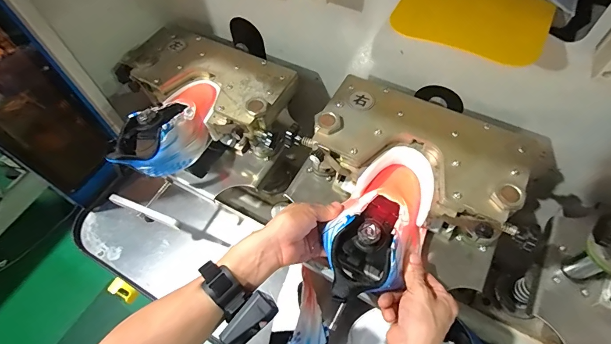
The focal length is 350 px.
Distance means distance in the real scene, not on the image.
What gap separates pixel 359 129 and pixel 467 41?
0.176m

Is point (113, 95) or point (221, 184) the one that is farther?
point (113, 95)

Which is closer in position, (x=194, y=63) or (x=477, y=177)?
(x=477, y=177)

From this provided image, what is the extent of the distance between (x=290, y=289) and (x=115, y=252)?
374 mm

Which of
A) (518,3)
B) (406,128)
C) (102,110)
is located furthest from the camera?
(102,110)

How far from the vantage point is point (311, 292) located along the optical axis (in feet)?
1.799

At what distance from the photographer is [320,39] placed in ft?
1.975

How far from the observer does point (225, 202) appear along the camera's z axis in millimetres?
774

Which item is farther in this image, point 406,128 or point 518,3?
point 406,128

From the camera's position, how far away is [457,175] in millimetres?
448

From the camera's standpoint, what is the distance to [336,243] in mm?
448

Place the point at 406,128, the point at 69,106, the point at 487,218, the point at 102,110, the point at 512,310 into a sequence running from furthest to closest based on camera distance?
the point at 69,106 → the point at 102,110 → the point at 512,310 → the point at 406,128 → the point at 487,218

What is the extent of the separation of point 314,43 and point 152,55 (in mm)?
302

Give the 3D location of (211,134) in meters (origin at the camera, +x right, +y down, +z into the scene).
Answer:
(-0.169, -0.068, 0.627)

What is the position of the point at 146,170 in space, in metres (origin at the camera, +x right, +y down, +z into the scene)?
(-0.254, -0.003, 0.558)

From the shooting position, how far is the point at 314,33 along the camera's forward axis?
0.598 m

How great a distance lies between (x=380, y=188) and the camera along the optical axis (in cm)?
50.2

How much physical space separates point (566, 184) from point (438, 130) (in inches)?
10.24

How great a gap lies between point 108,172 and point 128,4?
35.5cm

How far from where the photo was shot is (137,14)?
695 millimetres

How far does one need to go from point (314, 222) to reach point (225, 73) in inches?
12.88

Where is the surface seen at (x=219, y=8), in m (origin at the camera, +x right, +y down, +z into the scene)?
(-0.162, -0.307, 0.658)

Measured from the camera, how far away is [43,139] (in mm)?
1875
